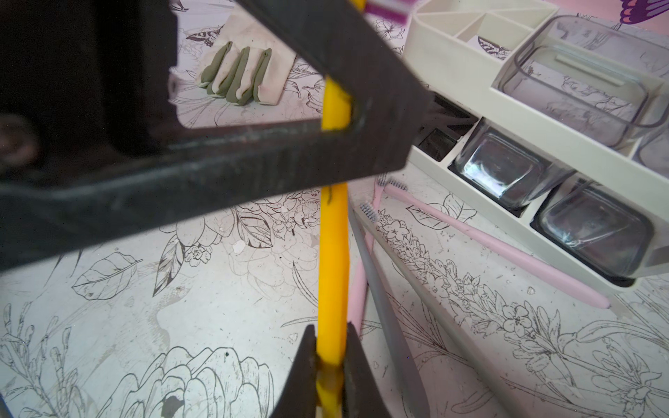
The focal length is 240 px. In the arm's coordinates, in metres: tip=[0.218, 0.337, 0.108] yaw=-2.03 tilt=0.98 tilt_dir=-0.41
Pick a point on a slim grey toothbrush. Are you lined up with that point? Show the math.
Slim grey toothbrush: pixel (479, 362)
Where the gripper would land if it went straight down: (329, 339)
Gap right in the picture ≈ 0.103 m
Gap up in the picture ≈ -0.009 m
Picture right, in the arm's axes = (cos(yaw), sin(yaw)) = (cos(-2.03), sin(-2.03)) = (-0.443, -0.896)
Picture up, in the arm's axes = (-sin(yaw), cos(yaw)) = (0.896, -0.443)
Move = gap right × picture right + gap up × picture up = 0.103 × (-0.443, -0.896) + (-0.009) × (0.896, -0.443) = (-0.054, -0.088) m
Target = tip + move = (0.218, 0.337) + (-0.054, -0.088) = (0.164, 0.249) m
Length of the move = √((-0.054)² + (-0.088)²) = 0.103 m
Lined up (within 0.02 m)? 0.103 ≥ 0.02, so no
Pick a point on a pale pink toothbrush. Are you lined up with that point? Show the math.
Pale pink toothbrush: pixel (359, 286)
Where the gripper would land if it went straight down: (329, 339)
Gap right in the picture ≈ 0.018 m
Gap up in the picture ≈ 0.039 m
Picture right, in the arm's axes = (cos(yaw), sin(yaw)) = (cos(-2.03), sin(-2.03)) = (-0.443, -0.896)
Picture up, in the arm's axes = (-sin(yaw), cos(yaw)) = (0.896, -0.443)
Move = gap right × picture right + gap up × picture up = 0.018 × (-0.443, -0.896) + 0.039 × (0.896, -0.443) = (0.027, -0.033) m
Target = tip + move = (0.218, 0.337) + (0.027, -0.033) = (0.245, 0.304) m
Length of the move = √(0.027² + (-0.033)²) = 0.043 m
Lined up (within 0.02 m)? 0.043 ≥ 0.02, so no
